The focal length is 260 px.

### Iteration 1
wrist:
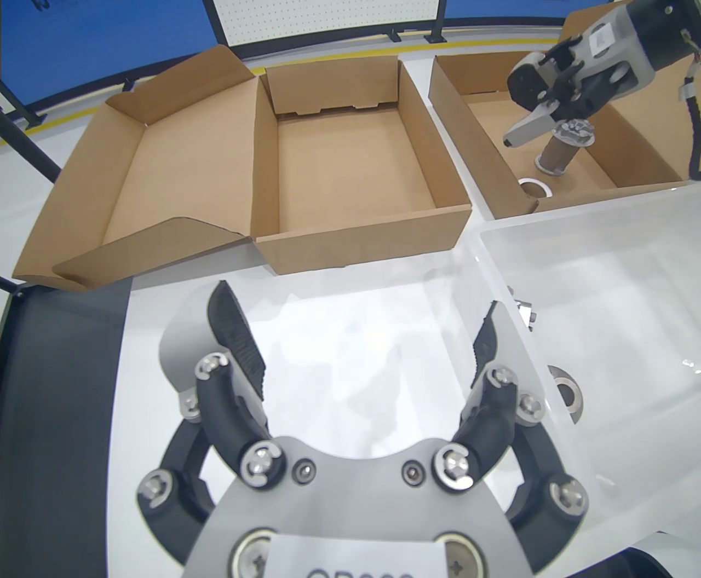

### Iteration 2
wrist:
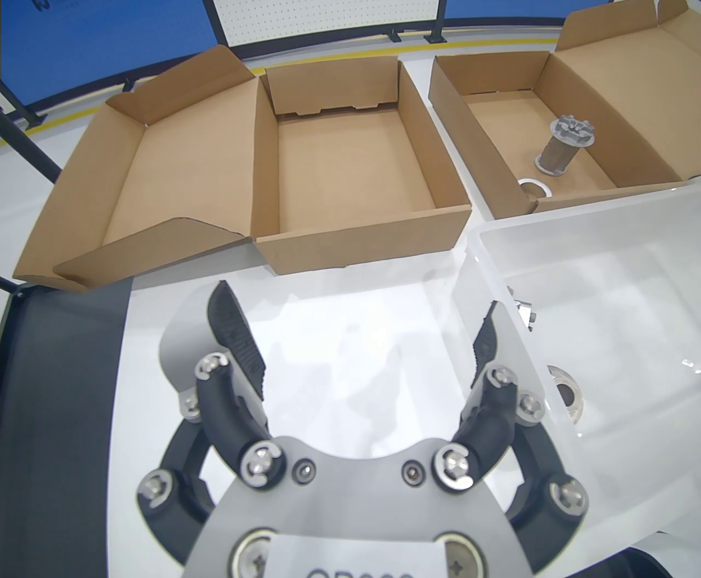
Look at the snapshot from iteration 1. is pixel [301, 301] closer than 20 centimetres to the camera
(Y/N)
N

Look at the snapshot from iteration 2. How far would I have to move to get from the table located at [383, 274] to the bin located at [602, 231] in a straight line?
22.1 centimetres

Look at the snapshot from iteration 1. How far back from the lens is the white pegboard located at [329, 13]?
53.5 centimetres

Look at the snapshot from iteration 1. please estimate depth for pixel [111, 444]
23.2 centimetres

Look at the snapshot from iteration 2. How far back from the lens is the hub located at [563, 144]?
30.8 centimetres

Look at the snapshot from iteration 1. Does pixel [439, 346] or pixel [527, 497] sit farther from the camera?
pixel [439, 346]

